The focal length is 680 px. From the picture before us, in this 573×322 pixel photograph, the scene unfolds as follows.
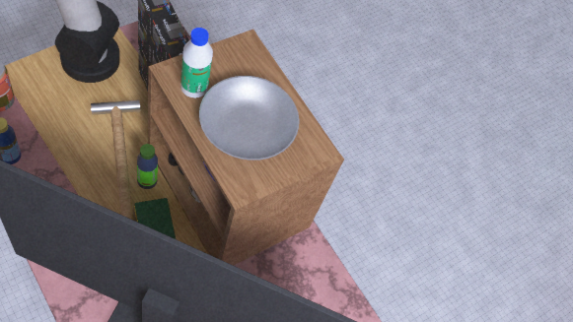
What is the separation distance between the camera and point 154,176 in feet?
4.789

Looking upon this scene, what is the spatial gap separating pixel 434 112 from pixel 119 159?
5.387 ft

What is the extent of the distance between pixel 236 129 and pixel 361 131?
1.499 metres

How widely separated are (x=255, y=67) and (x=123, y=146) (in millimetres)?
385

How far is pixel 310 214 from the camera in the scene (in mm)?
1435

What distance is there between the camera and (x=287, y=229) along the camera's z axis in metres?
1.441

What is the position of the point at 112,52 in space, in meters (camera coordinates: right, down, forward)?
(-0.414, -0.259, 1.617)

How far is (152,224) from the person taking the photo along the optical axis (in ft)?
4.637

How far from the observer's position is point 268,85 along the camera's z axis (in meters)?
1.273

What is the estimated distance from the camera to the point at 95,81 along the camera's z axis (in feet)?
5.246

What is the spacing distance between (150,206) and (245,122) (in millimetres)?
322

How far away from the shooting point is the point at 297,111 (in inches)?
49.18

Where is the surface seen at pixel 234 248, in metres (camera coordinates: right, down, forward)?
(-0.104, 0.174, 1.348)

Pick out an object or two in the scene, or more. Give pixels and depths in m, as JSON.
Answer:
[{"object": "monitor", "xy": [170, 291], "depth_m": 1.080}, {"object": "bottle", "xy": [196, 64], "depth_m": 1.182}, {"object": "hammer", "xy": [119, 147], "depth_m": 1.505}]

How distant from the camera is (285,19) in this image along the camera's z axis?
2.913 m
